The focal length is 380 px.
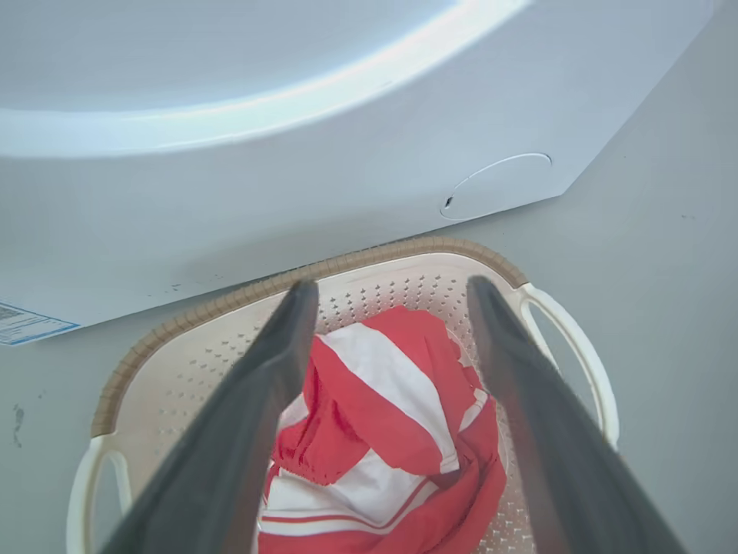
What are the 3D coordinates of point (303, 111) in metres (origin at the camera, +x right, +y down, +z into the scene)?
(-0.038, -0.096, 0.223)

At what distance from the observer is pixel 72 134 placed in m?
0.202

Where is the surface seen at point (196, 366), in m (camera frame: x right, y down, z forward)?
(-0.126, 0.066, 0.291)

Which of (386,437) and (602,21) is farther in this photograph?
(386,437)

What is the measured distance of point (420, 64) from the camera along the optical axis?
0.686 ft

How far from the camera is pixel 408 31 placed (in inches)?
7.81

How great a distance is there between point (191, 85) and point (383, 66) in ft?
0.340

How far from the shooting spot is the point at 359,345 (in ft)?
1.131

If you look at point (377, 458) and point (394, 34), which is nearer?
point (394, 34)

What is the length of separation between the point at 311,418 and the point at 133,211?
205mm

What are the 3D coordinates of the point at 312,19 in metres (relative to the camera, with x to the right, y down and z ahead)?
(-0.028, -0.127, 0.185)

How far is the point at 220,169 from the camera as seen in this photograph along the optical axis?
241mm

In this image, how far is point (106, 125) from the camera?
0.207 metres

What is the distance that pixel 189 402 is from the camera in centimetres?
28.4

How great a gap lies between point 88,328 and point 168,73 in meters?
0.363

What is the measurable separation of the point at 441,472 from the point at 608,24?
33.4 centimetres

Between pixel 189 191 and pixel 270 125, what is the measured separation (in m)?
0.075

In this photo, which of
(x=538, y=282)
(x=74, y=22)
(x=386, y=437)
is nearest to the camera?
(x=74, y=22)

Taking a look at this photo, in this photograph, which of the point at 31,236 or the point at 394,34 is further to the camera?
the point at 31,236

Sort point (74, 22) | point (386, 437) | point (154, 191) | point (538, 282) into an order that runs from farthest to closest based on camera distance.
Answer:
point (538, 282), point (386, 437), point (154, 191), point (74, 22)

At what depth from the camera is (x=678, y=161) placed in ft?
1.534

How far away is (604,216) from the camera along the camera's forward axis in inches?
17.56

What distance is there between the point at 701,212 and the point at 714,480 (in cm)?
31.2
